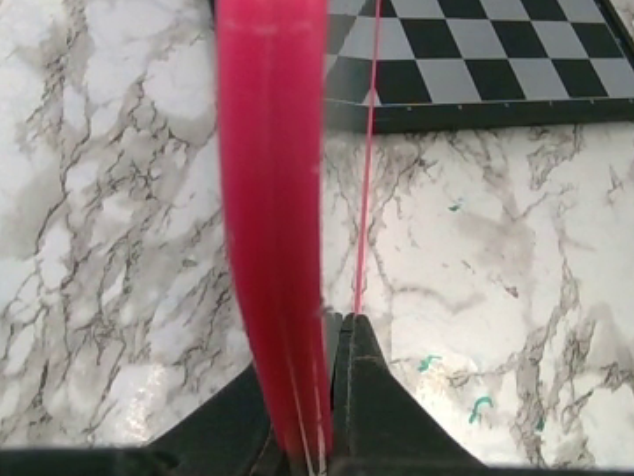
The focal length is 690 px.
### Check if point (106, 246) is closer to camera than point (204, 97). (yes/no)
Yes

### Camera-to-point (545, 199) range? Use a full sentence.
The camera sees point (545, 199) at a depth of 0.437 meters.

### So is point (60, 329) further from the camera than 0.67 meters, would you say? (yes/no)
No

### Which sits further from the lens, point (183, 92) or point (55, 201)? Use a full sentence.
Comparing point (183, 92) and point (55, 201), the more distant object is point (183, 92).

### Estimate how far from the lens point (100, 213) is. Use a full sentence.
The photo places point (100, 213) at a depth of 0.352 meters.

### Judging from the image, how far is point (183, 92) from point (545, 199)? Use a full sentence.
The direct distance between point (183, 92) and point (545, 199) works out to 0.234 meters.

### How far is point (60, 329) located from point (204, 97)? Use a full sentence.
Measured point to point, point (60, 329) and point (204, 97) are 0.159 meters apart.

